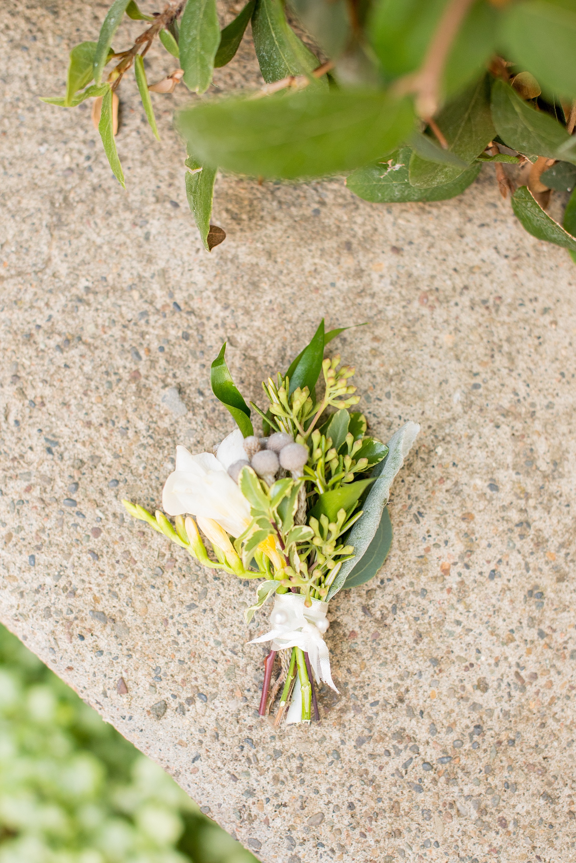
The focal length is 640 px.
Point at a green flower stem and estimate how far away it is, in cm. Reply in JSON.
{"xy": [287, 687], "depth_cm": 22.9}
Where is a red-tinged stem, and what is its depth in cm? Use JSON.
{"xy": [312, 687], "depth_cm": 23.2}
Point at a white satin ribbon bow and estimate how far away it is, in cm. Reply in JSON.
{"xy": [301, 632], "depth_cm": 22.1}
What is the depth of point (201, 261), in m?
0.25
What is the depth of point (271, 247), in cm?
25.3
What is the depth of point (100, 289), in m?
0.25
